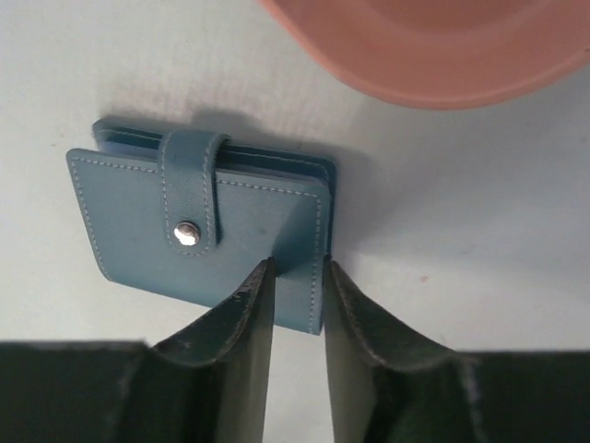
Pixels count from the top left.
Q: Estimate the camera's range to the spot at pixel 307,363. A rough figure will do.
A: 20 cm
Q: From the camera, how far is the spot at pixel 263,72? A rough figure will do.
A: 13 cm
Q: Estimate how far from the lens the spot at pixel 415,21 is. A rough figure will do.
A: 11 cm
